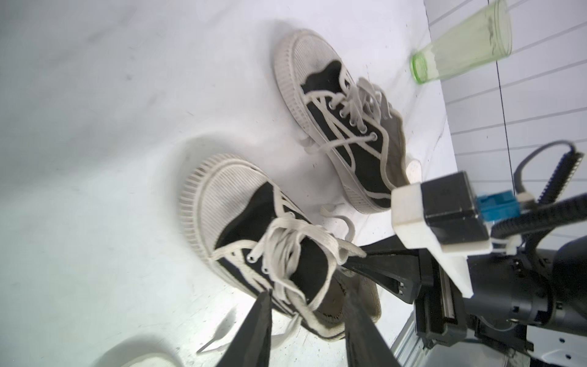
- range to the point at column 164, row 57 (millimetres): 179
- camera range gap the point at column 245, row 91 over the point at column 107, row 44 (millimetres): 61
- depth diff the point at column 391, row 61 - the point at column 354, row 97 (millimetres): 163
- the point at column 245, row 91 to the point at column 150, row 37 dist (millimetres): 85
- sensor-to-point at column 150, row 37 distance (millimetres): 173
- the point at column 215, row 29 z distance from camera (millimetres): 203
